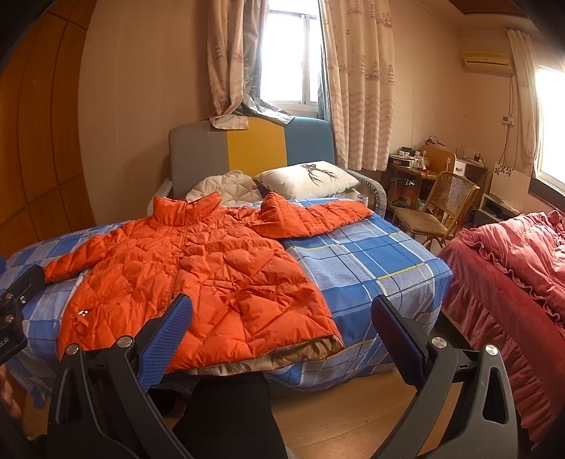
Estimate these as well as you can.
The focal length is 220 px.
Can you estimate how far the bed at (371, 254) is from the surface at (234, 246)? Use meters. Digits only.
0.33
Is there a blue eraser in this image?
No.
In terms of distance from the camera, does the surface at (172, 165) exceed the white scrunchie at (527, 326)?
Can't see any white scrunchie.
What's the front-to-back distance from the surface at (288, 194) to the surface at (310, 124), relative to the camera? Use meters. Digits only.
0.37
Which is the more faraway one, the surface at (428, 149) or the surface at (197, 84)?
surface at (428, 149)
